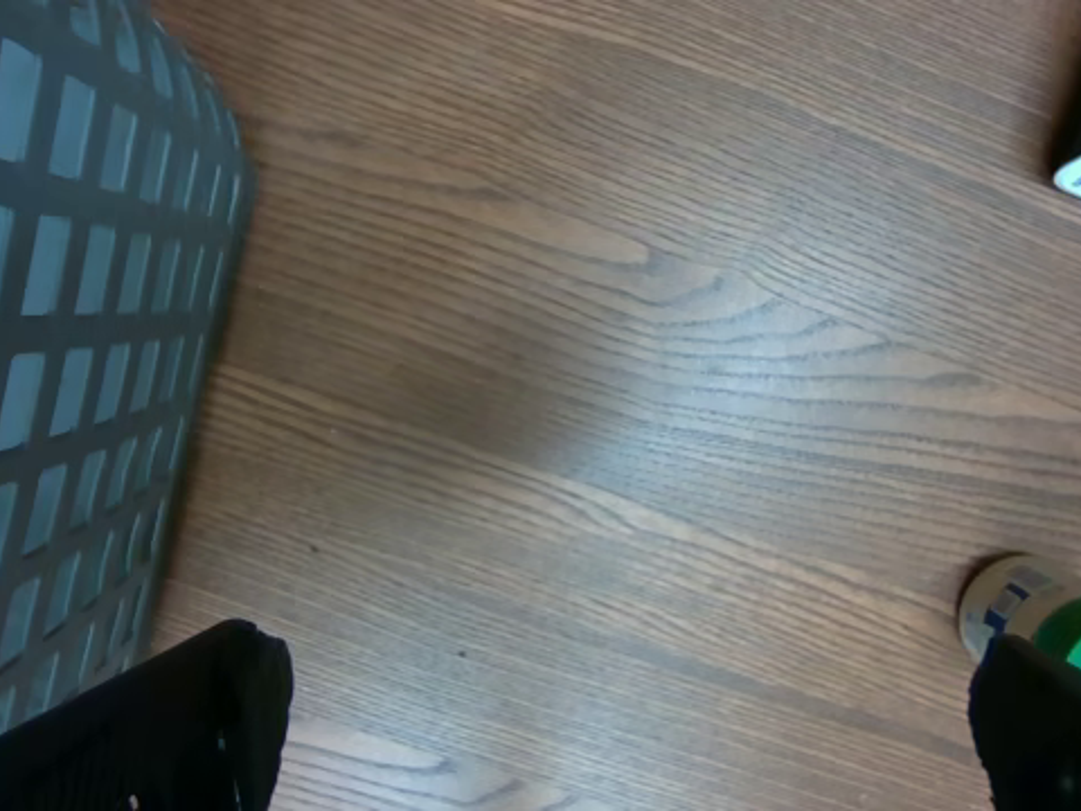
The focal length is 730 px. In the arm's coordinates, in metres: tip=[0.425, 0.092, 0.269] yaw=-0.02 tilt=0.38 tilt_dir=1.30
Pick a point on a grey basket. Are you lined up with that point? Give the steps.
Grey basket: pixel (75, 176)
Going straight down, the gripper lands at: (566, 425)
Error right in the image ≈ -0.132 m
Error up in the image ≈ 0.082 m
Image right, in the arm's axes = (cos(yaw), sin(yaw)) = (cos(-0.02), sin(-0.02)) = (1.000, -0.020)
Image up, in the arm's axes = (-sin(yaw), cos(yaw)) = (0.020, 1.000)
Move = error right × image right + error up × image up = -0.132 × (1.000, -0.020) + 0.082 × (0.020, 1.000) = (-0.130, 0.085) m
Goal = tip + move = (0.425, 0.092) + (-0.130, 0.085) = (0.295, 0.177) m
Length of the move = √((-0.130)² + 0.085²) = 0.155 m
Lined up (within 0.02 m)? 0.155 ≥ 0.02, so no
